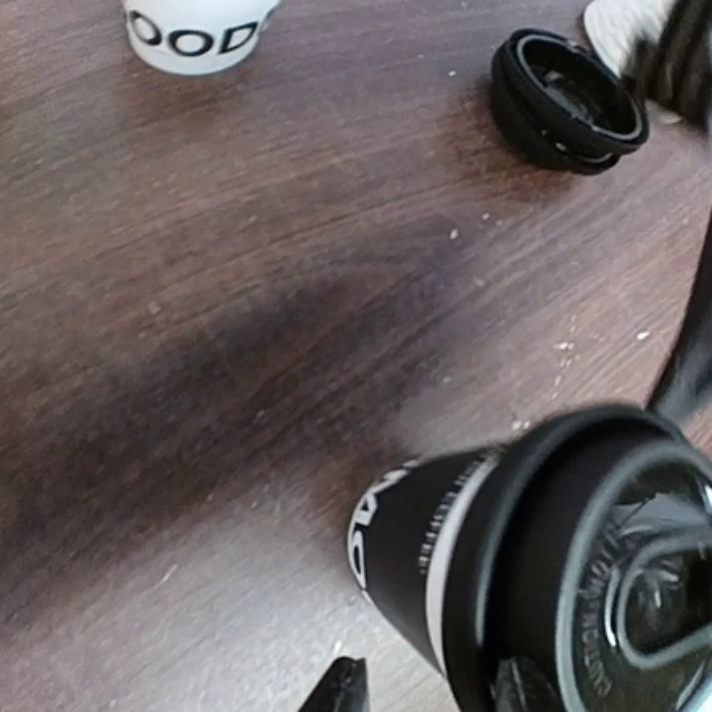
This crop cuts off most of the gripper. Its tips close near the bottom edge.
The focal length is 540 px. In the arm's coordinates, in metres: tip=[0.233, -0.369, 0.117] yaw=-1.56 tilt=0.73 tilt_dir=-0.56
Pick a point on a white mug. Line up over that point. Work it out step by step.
White mug: pixel (181, 36)
Going straight down, the gripper lands at: (432, 683)
Error right in the picture ≈ -0.074 m
Error up in the picture ≈ 0.202 m
Picture right, in the arm's axes = (cos(yaw), sin(yaw)) = (cos(-1.56), sin(-1.56)) = (0.011, -1.000)
Picture up, in the arm's axes = (-sin(yaw), cos(yaw)) = (1.000, 0.011)
Move = error right × picture right + error up × picture up = -0.074 × (0.011, -1.000) + 0.202 × (1.000, 0.011) = (0.201, 0.076) m
New position = tip + move = (0.233, -0.369) + (0.201, 0.076) = (0.434, -0.293) m
Length of the move = √(0.201² + 0.076²) = 0.215 m
Lined up to begin with (within 0.02 m)? 0.215 ≥ 0.02, so no
